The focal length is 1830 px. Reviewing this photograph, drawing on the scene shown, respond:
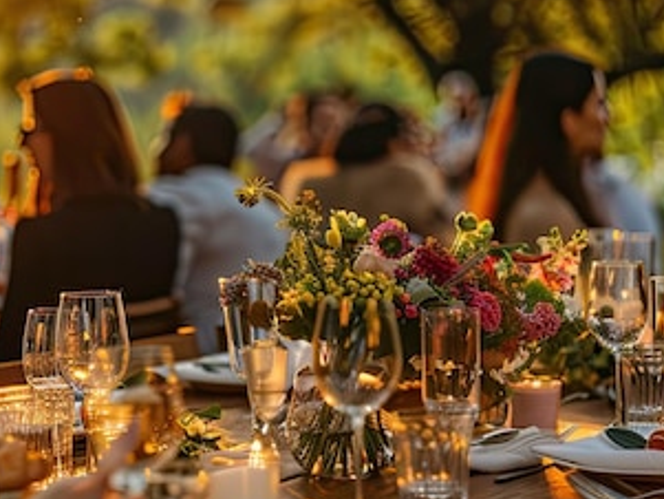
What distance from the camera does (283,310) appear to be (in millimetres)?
2626

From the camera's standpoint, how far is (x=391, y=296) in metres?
2.59

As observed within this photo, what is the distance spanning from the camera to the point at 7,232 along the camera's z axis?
239 inches

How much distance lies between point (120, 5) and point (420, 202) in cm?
1891

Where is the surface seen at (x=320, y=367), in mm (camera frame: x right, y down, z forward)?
(-13, 142, 2221)

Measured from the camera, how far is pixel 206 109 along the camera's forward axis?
6226 mm

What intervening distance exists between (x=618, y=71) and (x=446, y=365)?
10.1m

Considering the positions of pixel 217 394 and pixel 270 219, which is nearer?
pixel 217 394

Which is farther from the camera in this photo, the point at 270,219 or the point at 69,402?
the point at 270,219

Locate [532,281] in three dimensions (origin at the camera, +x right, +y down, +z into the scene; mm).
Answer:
(319, 50, 2924)

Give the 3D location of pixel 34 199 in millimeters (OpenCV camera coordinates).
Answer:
(-859, -143, 5256)

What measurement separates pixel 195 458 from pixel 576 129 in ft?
10.4

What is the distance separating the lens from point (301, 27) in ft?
52.5

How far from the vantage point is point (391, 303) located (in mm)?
2507

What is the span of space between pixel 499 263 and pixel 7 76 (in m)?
11.6

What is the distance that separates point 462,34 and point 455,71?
33 cm

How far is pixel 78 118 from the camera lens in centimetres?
504

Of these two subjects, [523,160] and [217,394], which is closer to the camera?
[217,394]

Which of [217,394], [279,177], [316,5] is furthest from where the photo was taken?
[316,5]

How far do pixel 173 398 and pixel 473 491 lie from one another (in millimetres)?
605

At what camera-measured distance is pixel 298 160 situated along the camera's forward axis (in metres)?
11.3

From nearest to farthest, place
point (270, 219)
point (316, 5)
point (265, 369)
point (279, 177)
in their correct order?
point (265, 369) < point (270, 219) < point (279, 177) < point (316, 5)

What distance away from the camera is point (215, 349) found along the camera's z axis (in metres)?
5.00
